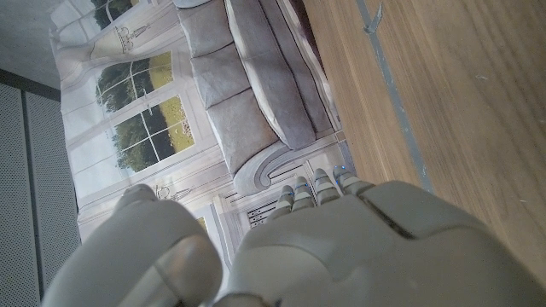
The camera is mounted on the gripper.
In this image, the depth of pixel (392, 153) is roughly 11.0 in.
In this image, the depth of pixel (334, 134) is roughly 20.3 in.
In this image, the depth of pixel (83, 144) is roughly 24.5 in.
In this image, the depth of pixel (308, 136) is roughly 20.4 in.
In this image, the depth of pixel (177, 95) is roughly 22.7 in.
